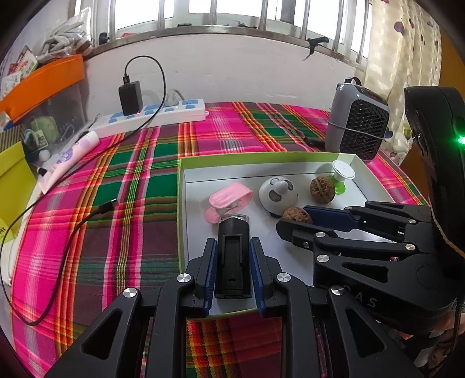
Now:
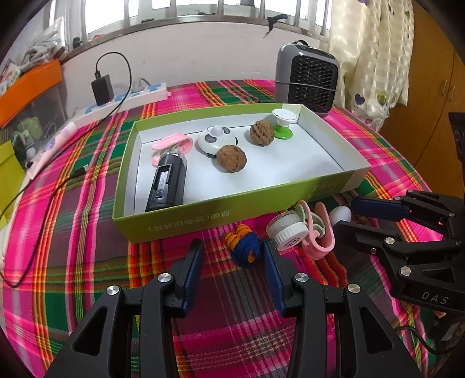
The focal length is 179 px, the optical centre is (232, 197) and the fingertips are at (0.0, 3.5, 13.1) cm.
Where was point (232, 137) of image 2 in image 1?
[294, 194]
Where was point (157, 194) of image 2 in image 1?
[228, 276]
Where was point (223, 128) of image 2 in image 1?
[287, 182]
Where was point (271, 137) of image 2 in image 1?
[332, 196]
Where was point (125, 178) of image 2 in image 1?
[182, 241]
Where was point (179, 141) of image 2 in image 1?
[240, 197]
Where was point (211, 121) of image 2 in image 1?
[267, 166]
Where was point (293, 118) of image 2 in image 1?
[352, 175]
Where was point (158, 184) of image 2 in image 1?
[226, 260]
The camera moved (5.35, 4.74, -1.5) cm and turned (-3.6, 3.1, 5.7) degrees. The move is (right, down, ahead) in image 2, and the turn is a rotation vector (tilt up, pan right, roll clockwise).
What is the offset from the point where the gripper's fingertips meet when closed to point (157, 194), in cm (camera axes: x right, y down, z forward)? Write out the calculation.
Same point in image 1: (228, 276)
Lens distortion: small
With the camera's turn undone = (228, 276) rotated by (3.6, -3.1, -5.7) degrees = (226, 264)
Parallax in y = 264 - 194 = 70 px
Pixels from centre = 264 - 197 = 67 px
Depth = (focal length * move down - pixels from centre * move ahead) / parallax = (179 * 4.74 - 67 * (-1.5)) / 70 = (848.46 - (-100.5)) / 70 = 948.96 / 70 = 13.6 cm
Right of the camera ~ -6.1 cm
Down from the camera ~ -0.2 cm
From the fingertips = (right, down, depth) - fingertips = (-6.1, -0.2, 13.6) - (0.0, 3.5, 13.1) = (-6.1, -3.7, 0.5) cm
If I closed now, would that point be between the fingertips? no
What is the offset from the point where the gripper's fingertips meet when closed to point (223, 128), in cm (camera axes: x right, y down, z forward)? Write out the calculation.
Same point in image 1: (287, 182)
Lens distortion: small
With the camera's turn undone = (287, 182) rotated by (3.6, -3.1, -5.7) degrees = (275, 166)
Parallax in x = 275 - 223 = 52 px
Pixels from centre = 275 - 232 = 43 px
Depth = (focal length * move right - pixels from centre * move ahead) / parallax = (179 * 5.35 - 43 * (-1.5)) / 52 = (957.65 - (-64.5)) / 52 = 1022.15 / 52 = 19.7 cm
Right of the camera ~ -1.1 cm
Down from the camera ~ -8.0 cm
From the fingertips = (right, down, depth) - fingertips = (-1.1, -8.0, 19.7) - (0.0, 3.5, 13.1) = (-1.1, -11.5, 6.6) cm
If I closed now, would that point be between the fingertips? no
